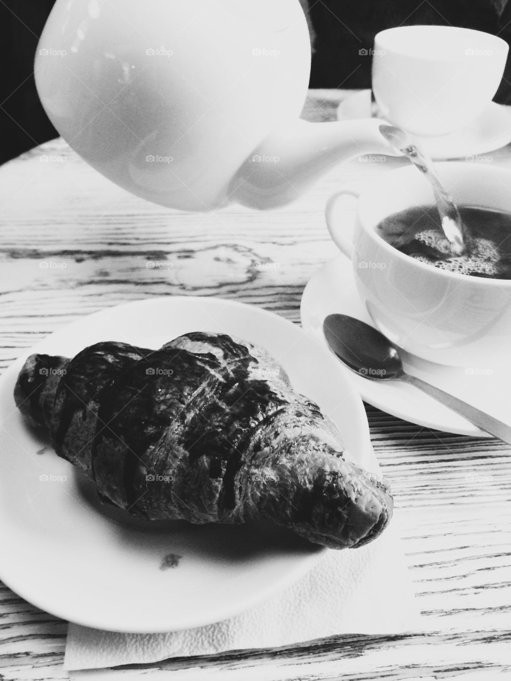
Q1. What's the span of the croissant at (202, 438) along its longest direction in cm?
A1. 14.7 cm

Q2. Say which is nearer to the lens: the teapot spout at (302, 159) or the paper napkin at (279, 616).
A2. The paper napkin

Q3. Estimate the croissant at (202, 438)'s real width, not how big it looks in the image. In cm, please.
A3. 7.0 cm

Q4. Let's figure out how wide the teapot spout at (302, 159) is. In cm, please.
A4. 3.2 cm

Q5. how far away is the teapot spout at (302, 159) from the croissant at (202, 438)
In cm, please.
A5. 18.9 cm

